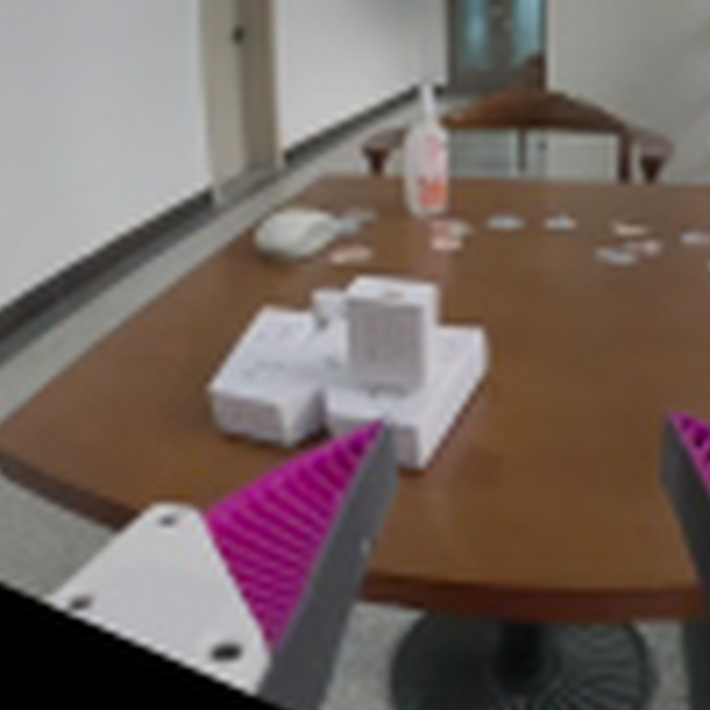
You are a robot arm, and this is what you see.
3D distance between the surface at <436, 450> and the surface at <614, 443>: 100 mm
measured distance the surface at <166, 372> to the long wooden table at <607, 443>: 302 mm
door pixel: <237, 17>
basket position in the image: basket not visible
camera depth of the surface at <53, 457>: 356 mm
